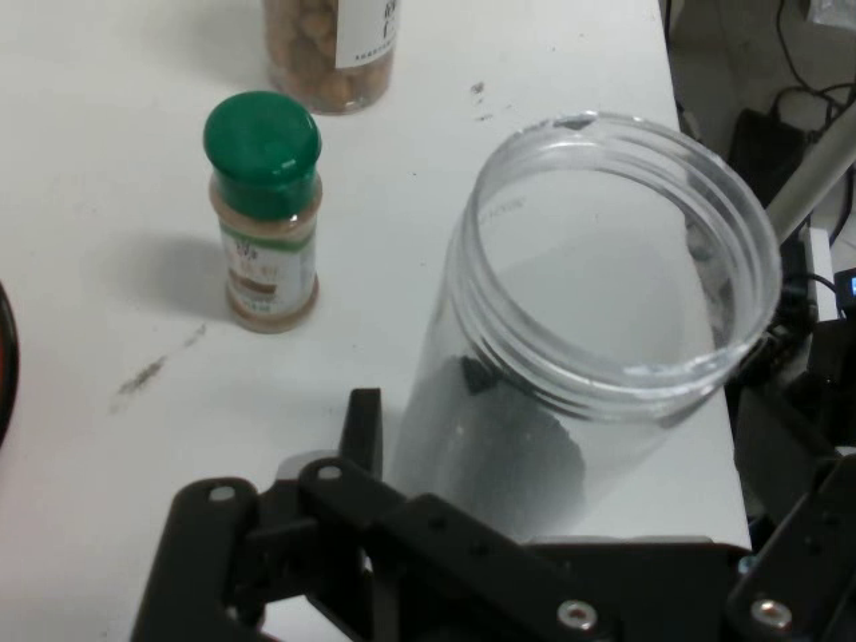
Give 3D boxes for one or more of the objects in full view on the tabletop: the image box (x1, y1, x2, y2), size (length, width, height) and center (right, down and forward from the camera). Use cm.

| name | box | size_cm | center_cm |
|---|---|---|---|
| clear plastic jar | [389, 112, 781, 540] | [5.8, 5.8, 18.0] | [2.5, 2.9, 22.8] |
| green-capped spice bottle | [203, 91, 322, 333] | [3.4, 3.3, 10.1] | [-5.8, -3.3, 29.5] |

